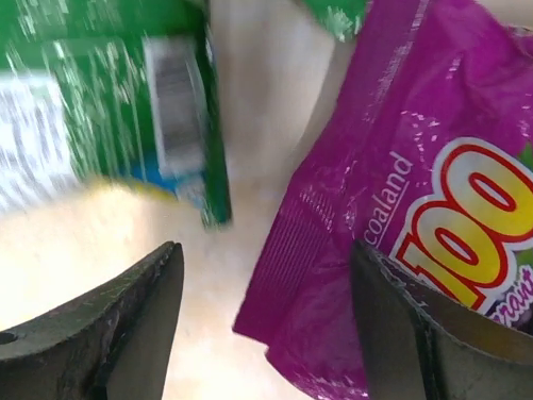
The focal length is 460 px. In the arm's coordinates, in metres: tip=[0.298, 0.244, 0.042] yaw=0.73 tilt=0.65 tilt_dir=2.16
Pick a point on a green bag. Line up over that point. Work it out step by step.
Green bag: at (23, 76)
Where the gripper would land: (266, 249)
Gap right in the image: about -0.064 m
Gap up in the image: about 0.055 m
Image right, in the arm's axes = (cos(yaw), sin(yaw)) = (cos(0.73), sin(0.73)) = (0.745, 0.667)
Image up, in the arm's axes = (-sin(yaw), cos(yaw)) = (-0.667, 0.745)
Move = gap right * image right + gap up * image up = -0.064 * (0.745, 0.667) + 0.055 * (-0.667, 0.745) = (-0.084, -0.002) m
Goal = tip + move = (0.298, 0.244) + (-0.084, -0.002) = (0.214, 0.242) m
Length of the move = sqrt((-0.084)^2 + (-0.002)^2) = 0.084 m
Lined up before moving (within 0.02 m)? 0.084 >= 0.02, so no
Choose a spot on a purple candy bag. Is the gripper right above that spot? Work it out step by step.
Purple candy bag: at (515, 161)
Where the gripper would land: (266, 249)
Gap right in the image: about 0.063 m
Gap up in the image: about 0.033 m
Image right, in the arm's axes = (cos(yaw), sin(yaw)) = (cos(0.73), sin(0.73)) = (0.745, 0.667)
Image up, in the arm's axes = (-sin(yaw), cos(yaw)) = (-0.667, 0.745)
Move = gap right * image right + gap up * image up = 0.063 * (0.745, 0.667) + 0.033 * (-0.667, 0.745) = (0.025, 0.067) m
Goal = tip + move = (0.298, 0.244) + (0.025, 0.067) = (0.323, 0.311) m
Length of the move = sqrt(0.025^2 + 0.067^2) = 0.072 m
Lined up (within 0.02 m)? 0.072 >= 0.02, so no
